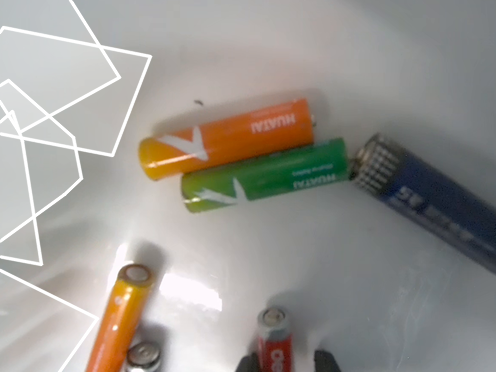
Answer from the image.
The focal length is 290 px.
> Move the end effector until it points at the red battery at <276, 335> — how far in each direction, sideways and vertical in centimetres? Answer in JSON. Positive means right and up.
{"right_cm": -0.1, "up_cm": 1.7}
